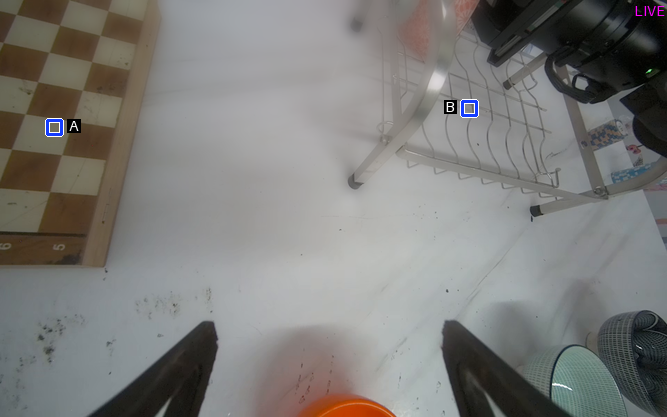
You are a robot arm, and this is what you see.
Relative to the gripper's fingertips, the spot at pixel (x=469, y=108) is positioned 8.9 inches to the right, 1.8 inches up and 13.3 inches forward.
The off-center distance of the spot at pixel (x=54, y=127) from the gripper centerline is 7.8 inches to the left.
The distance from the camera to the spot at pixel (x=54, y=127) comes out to 6.6 inches.
